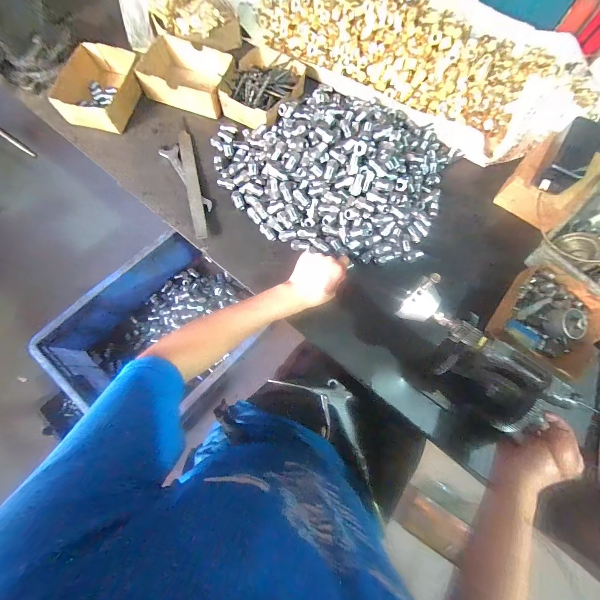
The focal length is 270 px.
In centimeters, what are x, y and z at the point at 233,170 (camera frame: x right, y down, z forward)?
(-12.6, -24.6, 51.4)

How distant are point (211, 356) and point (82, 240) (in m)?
1.191

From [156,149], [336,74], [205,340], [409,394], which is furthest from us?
[336,74]

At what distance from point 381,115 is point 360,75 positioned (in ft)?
0.630

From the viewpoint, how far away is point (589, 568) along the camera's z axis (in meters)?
0.406

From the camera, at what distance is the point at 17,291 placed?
1.145m

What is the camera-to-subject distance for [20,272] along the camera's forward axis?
1108 mm

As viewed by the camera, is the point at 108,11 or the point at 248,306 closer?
the point at 248,306

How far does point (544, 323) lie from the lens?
0.452m

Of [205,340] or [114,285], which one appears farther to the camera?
[114,285]

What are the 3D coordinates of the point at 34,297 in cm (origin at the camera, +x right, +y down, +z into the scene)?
(-112.5, -1.3, 114.6)

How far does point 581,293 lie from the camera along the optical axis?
471mm

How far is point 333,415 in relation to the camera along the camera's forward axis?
0.538 m

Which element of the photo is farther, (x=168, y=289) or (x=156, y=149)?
(x=168, y=289)

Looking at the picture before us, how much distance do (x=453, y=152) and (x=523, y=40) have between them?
45.2 cm

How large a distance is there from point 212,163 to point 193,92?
155 millimetres

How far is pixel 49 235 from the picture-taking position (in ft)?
3.691

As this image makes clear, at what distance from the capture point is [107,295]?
0.584 m

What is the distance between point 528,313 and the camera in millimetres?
436

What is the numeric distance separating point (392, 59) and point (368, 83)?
66 mm

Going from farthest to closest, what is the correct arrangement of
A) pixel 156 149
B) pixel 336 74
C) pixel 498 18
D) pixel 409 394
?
pixel 498 18
pixel 336 74
pixel 156 149
pixel 409 394

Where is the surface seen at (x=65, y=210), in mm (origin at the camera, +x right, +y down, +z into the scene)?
(-999, -379, 1152)

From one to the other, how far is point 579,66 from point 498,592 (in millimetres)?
1083
